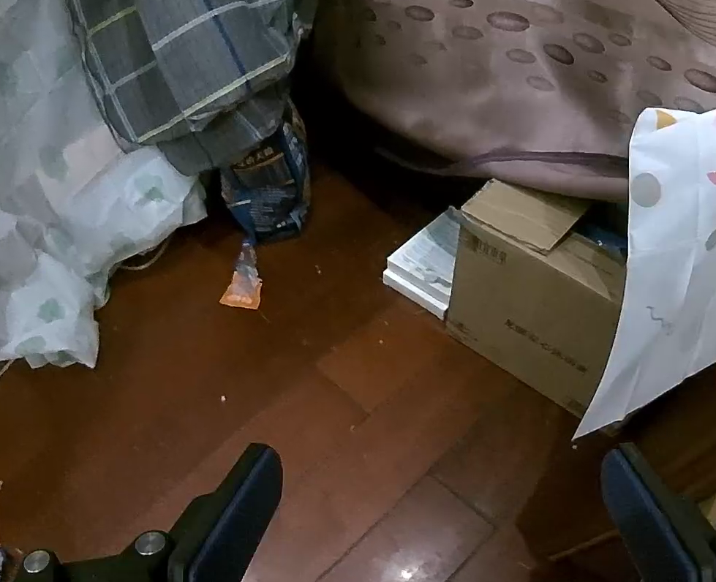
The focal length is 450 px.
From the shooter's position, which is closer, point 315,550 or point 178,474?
point 315,550

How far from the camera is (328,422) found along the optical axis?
602 mm

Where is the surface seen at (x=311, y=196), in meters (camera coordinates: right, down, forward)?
(-0.100, -0.195, 0.919)

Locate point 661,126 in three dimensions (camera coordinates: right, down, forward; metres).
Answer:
(0.272, -0.162, 0.330)

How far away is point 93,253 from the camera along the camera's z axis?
0.725 meters

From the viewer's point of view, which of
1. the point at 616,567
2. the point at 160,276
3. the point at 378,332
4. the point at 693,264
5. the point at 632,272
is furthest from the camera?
the point at 160,276

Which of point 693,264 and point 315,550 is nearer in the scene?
point 693,264

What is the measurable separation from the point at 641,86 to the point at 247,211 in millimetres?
659

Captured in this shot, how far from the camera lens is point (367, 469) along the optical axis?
1.815 ft

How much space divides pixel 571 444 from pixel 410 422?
0.227 m

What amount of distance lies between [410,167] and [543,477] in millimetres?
509

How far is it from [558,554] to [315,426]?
14.06 inches

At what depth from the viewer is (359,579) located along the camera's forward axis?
463 millimetres

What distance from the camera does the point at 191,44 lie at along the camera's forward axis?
518mm

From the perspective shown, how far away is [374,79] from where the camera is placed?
0.674m

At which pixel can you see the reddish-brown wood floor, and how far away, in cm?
(298, 401), 62.8 cm

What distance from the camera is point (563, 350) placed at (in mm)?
503

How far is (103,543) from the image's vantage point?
500 millimetres
